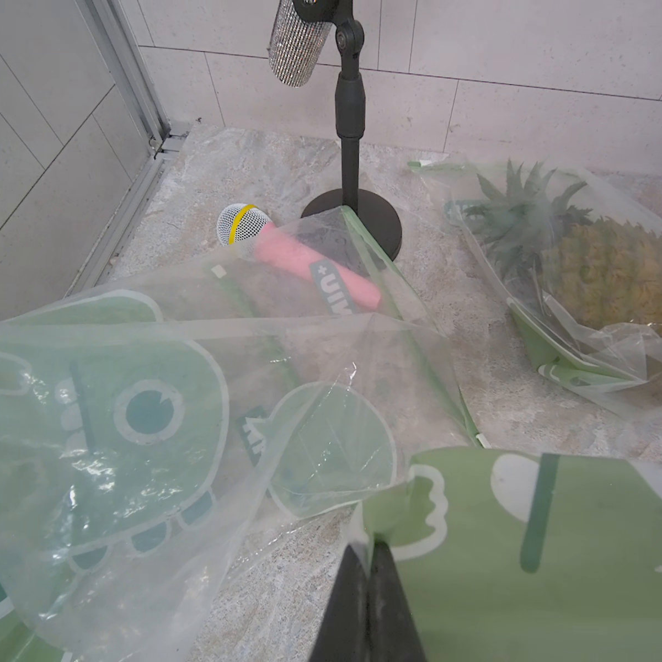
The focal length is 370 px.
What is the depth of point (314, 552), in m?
0.265
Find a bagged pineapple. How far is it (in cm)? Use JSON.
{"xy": [646, 329], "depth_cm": 23.7}
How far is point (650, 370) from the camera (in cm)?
23.4
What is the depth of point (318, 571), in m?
0.260
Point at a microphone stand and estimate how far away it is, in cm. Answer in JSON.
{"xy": [373, 210], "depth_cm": 40.2}
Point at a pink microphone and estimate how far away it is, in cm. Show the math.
Pixel: (245, 222)
Opposite edges: (220, 214), (377, 308)
Span in pixels = √((377 − 220)² + (308 − 214)²) = 183 px
True span ≈ 17.3 cm
Depth = focal length × true span ÷ span in pixels = 370 × 17.3 ÷ 183 = 35.0 cm
